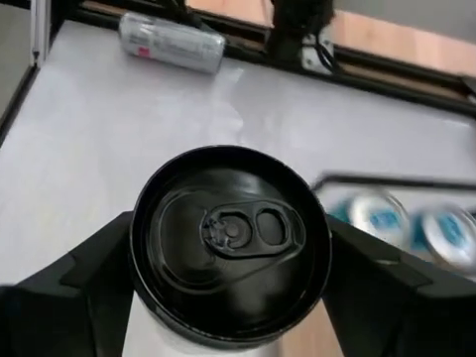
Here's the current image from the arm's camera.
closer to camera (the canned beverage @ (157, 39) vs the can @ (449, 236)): the can
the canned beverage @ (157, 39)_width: 6 cm
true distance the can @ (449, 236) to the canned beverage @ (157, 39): 41 cm
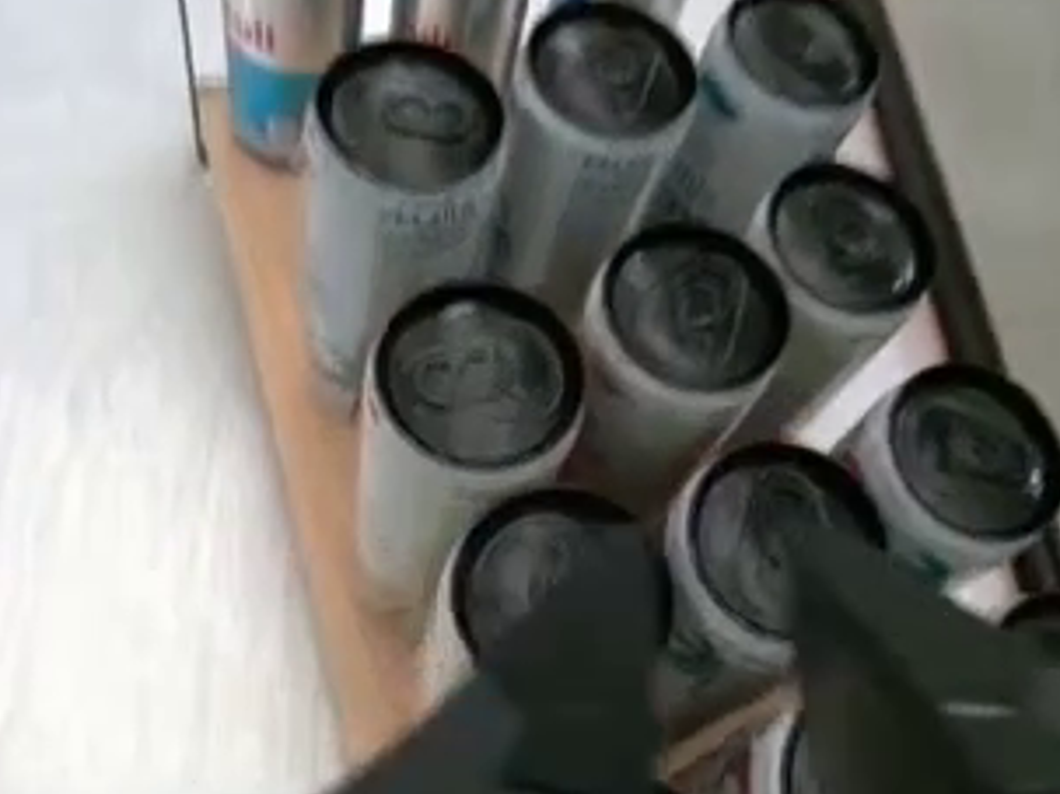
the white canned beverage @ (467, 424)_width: 4 cm
